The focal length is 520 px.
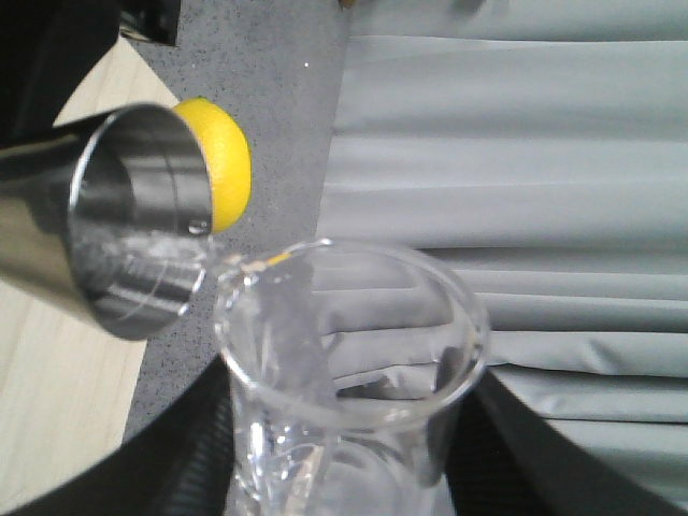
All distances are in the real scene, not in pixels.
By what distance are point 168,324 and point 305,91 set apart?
59.2 cm

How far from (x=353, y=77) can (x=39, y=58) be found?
740mm

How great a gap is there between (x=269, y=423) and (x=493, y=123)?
2.404 feet

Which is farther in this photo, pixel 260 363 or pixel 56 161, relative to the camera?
pixel 260 363

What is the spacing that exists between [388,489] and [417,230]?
1.930 ft

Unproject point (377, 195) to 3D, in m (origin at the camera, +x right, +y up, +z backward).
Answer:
(0.041, 0.071, -0.726)

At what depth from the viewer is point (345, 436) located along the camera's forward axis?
8.7 centimetres

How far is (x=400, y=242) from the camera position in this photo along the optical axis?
2.274 feet

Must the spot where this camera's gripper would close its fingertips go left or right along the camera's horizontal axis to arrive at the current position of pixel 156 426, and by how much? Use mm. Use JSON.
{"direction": "left", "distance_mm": 31}

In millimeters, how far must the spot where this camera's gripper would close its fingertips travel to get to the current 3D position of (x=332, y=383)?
31

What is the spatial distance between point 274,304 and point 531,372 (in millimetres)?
534

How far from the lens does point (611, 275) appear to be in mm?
600

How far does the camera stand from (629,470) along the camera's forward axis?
1.755 ft

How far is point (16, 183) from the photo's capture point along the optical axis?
9.0 centimetres

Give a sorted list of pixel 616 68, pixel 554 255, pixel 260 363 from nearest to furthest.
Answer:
pixel 260 363
pixel 554 255
pixel 616 68

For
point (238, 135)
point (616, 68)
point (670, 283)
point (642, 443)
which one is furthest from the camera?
point (616, 68)

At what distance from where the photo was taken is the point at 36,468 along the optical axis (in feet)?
0.84

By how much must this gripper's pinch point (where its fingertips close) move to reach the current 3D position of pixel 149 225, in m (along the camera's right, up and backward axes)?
(-0.045, 0.037, 0.000)

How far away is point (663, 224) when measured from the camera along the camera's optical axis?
624 millimetres

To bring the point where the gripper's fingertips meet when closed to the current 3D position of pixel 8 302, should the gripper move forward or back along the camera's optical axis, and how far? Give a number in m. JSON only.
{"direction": "forward", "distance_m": 0.123}

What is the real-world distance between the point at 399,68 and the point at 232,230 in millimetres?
444

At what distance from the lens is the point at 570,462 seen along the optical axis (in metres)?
0.07

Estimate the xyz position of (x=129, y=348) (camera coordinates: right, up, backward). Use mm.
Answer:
(-133, -62, -322)

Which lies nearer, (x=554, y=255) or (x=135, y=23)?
(x=135, y=23)

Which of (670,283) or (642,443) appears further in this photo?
(670,283)

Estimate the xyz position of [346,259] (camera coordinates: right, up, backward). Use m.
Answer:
(0.000, -0.003, -0.115)

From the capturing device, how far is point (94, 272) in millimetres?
103
